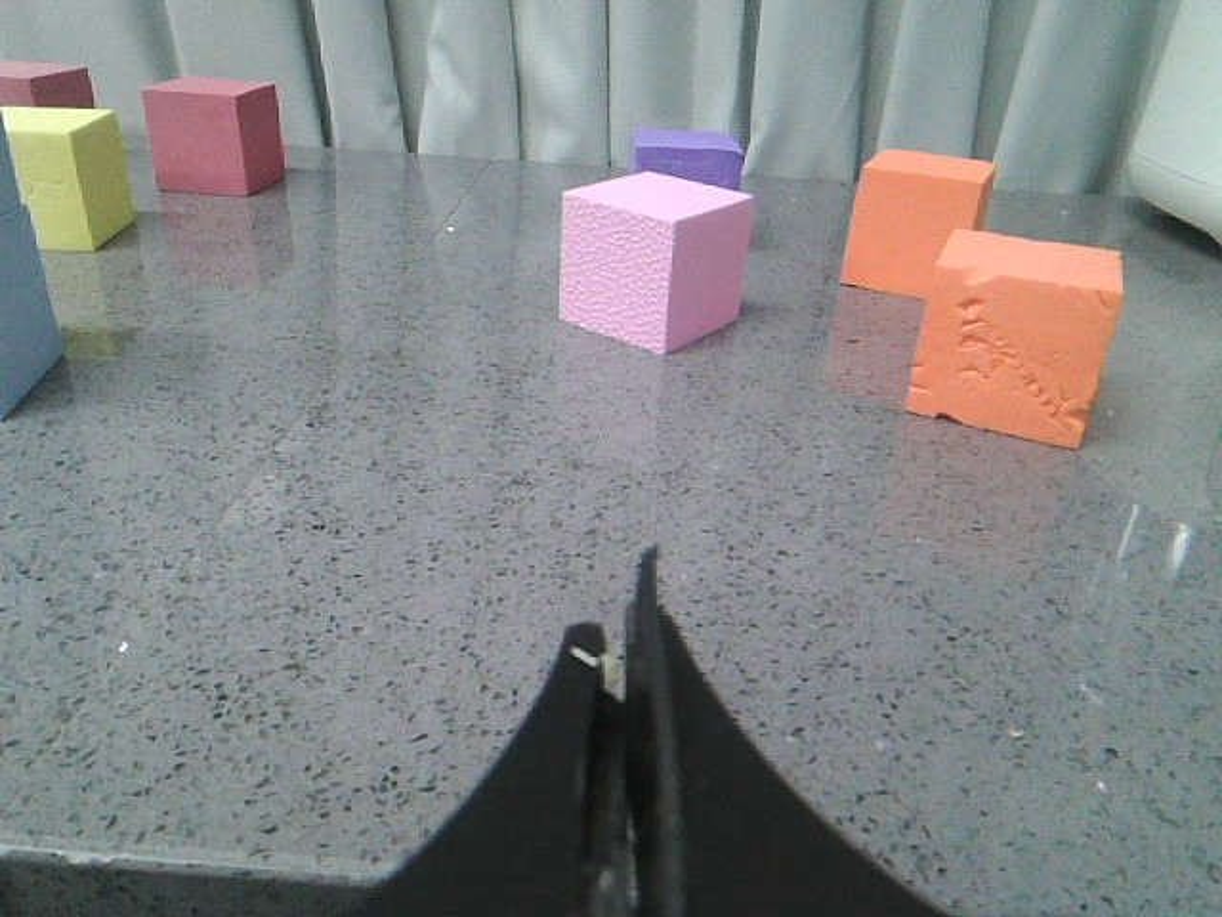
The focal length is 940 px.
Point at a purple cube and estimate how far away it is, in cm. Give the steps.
Pixel: (707, 157)
Endpoints: (634, 143), (741, 164)
Apparent size = sqrt((741 - 634)**2 + (164 - 143)**2) = 109 px
Actual size ~ 5.9 cm
Depth = focal length * actual size / apparent size = 940 * 5.9 / 109 = 50.9 cm
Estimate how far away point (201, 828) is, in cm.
18.5
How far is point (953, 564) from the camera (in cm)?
27.6
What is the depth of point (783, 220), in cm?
61.3
